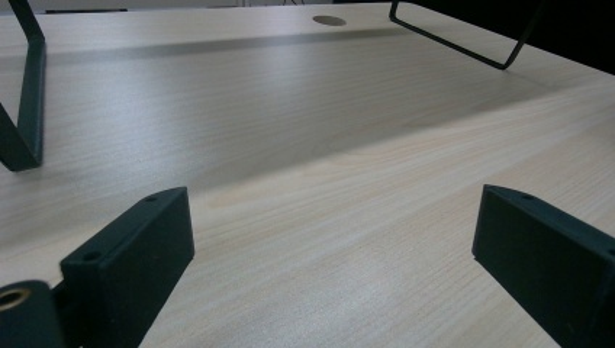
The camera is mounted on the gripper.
Relative to the camera, the spot at pixel 51,242 sits at a depth of 6.9 inches.
The distance from the camera to the spot at pixel 128,90 is 12.2 inches.
Along the camera's viewing axis, the spot at pixel 79,168 is 8.7 inches out.
Measured point to point, the spot at pixel 518,113 and the spot at pixel 109,181 are 16.7 inches apart.
